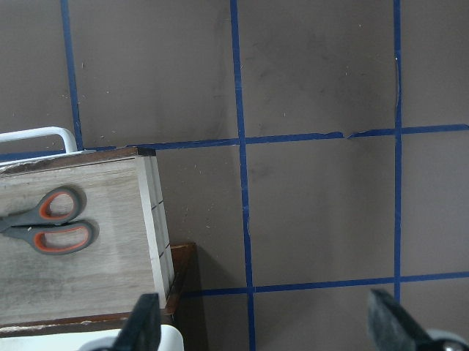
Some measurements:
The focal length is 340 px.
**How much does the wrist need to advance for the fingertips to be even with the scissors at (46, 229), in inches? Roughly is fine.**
9

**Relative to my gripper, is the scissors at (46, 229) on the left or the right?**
left

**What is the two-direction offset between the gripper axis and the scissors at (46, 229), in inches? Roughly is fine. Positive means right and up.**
(-9, -1)

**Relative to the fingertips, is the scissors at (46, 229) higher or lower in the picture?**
higher

